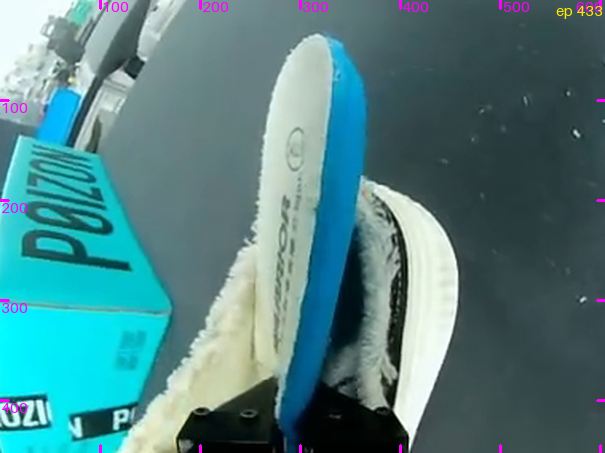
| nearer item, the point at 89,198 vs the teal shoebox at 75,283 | teal shoebox at 75,283 |
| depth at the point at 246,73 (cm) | 26.8 |
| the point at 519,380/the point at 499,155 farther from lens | point at 499,155 |
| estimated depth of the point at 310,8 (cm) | 23.9 |
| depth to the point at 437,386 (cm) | 12.9 |
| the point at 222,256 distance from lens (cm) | 23.4 |
